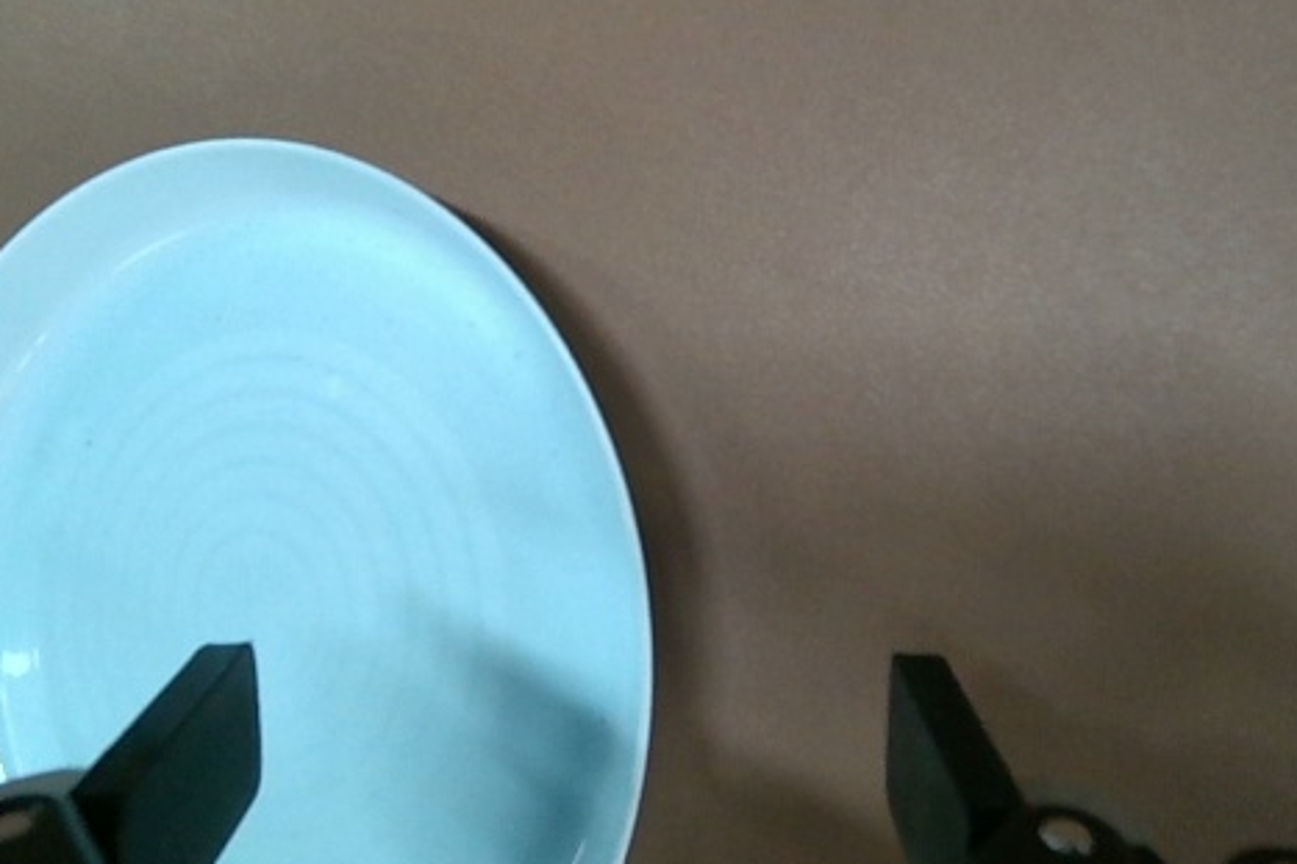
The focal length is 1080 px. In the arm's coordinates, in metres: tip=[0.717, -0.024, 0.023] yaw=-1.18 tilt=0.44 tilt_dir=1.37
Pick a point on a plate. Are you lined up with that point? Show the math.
Plate: pixel (243, 401)
Spot straight below the gripper: (615, 661)
Offset right in the image ≈ -0.084 m
Offset up in the image ≈ 0.043 m
Image right, in the arm's axes = (cos(yaw), sin(yaw)) = (cos(-1.18), sin(-1.18)) = (0.381, -0.925)
Image up, in the arm's axes = (-sin(yaw), cos(yaw)) = (0.925, 0.381)
Move = offset right × image right + offset up × image up = -0.084 × (0.381, -0.925) + 0.043 × (0.925, 0.381) = (0.008, 0.094) m
Goal = tip + move = (0.717, -0.024) + (0.008, 0.094) = (0.725, 0.070) m
Distance to move = √(0.008² + 0.094²) = 0.094 m
Lined up (within 0.02 m)? 0.094 ≥ 0.02, so no
